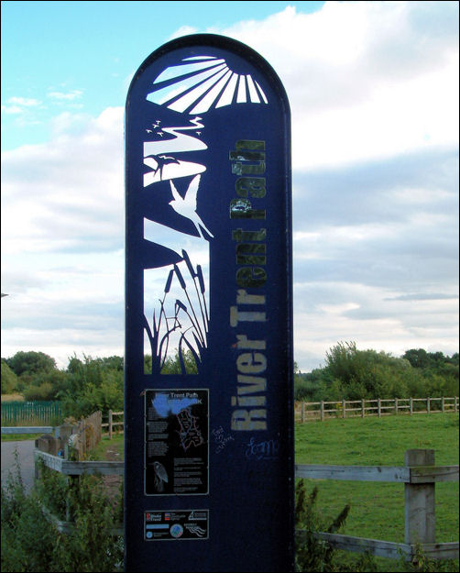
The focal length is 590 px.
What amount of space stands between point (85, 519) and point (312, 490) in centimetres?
217

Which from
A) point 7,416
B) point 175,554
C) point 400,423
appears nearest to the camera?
point 175,554

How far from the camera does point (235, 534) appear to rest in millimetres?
4758

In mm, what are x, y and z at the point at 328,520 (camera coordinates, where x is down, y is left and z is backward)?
(2123, -895, -5328)

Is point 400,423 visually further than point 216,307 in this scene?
Yes

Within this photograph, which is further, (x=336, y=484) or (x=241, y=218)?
(x=336, y=484)

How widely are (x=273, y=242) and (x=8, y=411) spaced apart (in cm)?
295

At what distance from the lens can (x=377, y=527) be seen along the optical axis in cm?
564

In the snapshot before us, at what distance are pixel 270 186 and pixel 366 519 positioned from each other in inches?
134

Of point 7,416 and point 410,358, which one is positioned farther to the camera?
point 410,358

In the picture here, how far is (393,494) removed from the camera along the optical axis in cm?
617

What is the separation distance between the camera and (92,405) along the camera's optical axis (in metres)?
8.72

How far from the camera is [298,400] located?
21.4ft

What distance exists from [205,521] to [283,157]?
3.07 metres

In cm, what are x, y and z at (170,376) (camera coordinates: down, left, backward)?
(73, 48, -475)

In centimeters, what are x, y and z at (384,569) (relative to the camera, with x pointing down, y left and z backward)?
(241, -131, -498)

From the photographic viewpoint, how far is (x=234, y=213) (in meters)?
4.91

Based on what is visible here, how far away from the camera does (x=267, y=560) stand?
479cm

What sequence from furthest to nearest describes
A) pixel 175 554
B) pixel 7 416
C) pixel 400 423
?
pixel 400 423
pixel 7 416
pixel 175 554

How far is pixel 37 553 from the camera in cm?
534

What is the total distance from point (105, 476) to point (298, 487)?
1971mm

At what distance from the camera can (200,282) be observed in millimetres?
4848

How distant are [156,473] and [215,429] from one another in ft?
1.93
